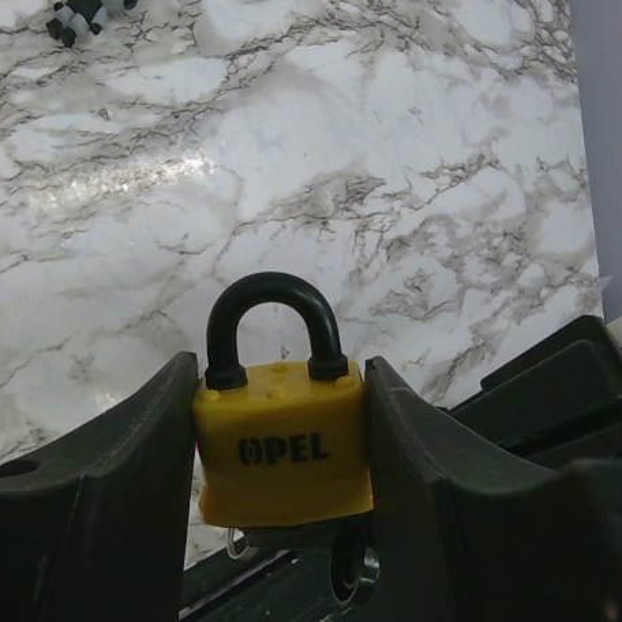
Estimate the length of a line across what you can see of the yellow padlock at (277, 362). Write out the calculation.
Physical size ≈ 6.4 cm
Edge pixels: (272, 272), (287, 526)
Size in pixels = √((287 − 272)² + (526 − 272)²) = 254 px
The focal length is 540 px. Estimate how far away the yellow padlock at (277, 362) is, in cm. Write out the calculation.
Distance = focal length × physical size / size in pixels = 540 × 6.4 / 254 = 13.6 cm
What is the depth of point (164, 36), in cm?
31.0
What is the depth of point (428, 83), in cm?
43.3
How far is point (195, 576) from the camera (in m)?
0.335
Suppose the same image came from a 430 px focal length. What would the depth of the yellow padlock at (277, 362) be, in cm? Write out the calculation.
Distance = focal length × physical size / size in pixels = 430 × 6.4 / 254 = 10.8 cm
